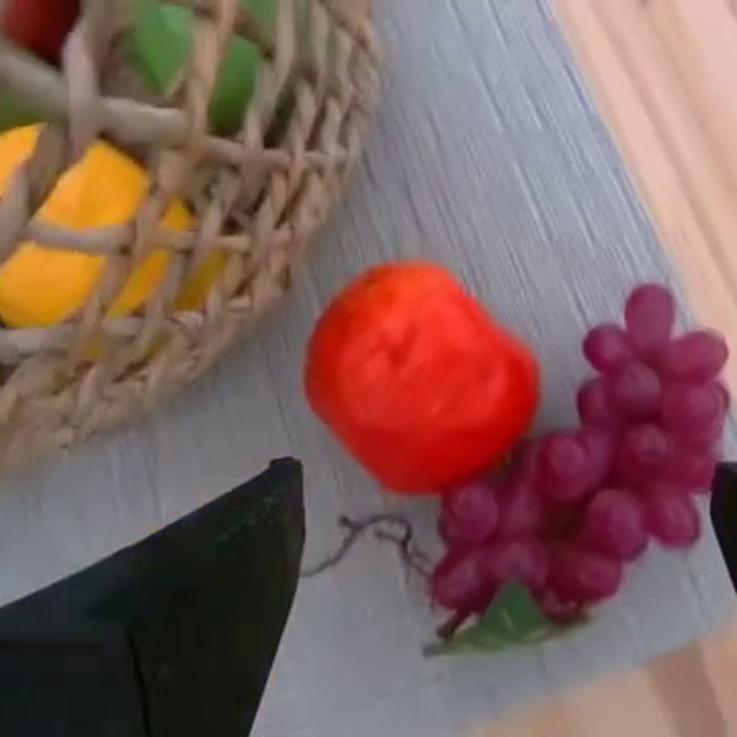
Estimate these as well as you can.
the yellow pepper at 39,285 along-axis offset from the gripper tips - 55 mm
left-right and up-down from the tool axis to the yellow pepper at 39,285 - Left 108 mm / up 21 mm
